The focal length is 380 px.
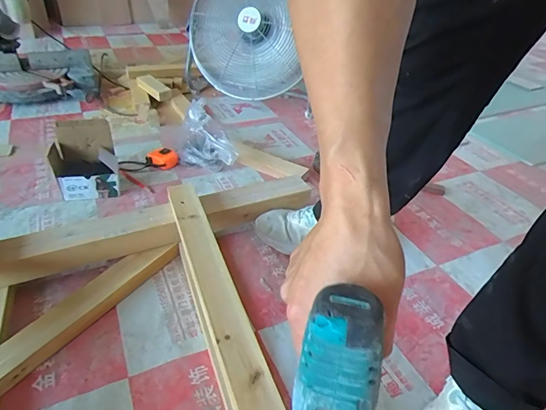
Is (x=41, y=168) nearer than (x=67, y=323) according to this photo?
No

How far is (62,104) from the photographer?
121.0 cm

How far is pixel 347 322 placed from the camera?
0.667ft

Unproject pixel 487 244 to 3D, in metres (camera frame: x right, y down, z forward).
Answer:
(0.480, 0.089, 0.861)

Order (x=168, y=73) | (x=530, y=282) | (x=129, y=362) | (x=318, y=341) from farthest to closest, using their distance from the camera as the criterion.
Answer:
1. (x=168, y=73)
2. (x=129, y=362)
3. (x=530, y=282)
4. (x=318, y=341)

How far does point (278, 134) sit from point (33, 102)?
774mm

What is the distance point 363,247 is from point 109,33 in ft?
6.798

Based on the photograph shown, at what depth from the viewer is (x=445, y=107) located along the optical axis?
548 millimetres

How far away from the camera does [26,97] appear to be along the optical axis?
1171 mm

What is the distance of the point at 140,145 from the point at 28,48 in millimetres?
821

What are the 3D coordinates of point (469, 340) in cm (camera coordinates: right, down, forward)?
(25.9, 17.9, 50.3)

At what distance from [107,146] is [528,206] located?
1062mm

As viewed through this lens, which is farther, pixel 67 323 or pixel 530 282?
pixel 67 323

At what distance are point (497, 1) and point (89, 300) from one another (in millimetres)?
703

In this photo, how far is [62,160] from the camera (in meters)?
0.852

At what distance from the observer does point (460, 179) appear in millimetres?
1066

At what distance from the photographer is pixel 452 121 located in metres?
0.562

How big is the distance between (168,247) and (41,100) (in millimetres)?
809

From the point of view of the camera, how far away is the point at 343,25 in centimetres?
25.4

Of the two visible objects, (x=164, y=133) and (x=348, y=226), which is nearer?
(x=348, y=226)

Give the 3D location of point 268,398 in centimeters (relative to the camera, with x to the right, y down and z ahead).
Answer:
(-0.5, 22.5, 43.8)

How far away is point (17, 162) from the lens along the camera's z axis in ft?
3.100

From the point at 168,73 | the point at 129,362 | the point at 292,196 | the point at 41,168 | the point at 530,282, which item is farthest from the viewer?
the point at 168,73
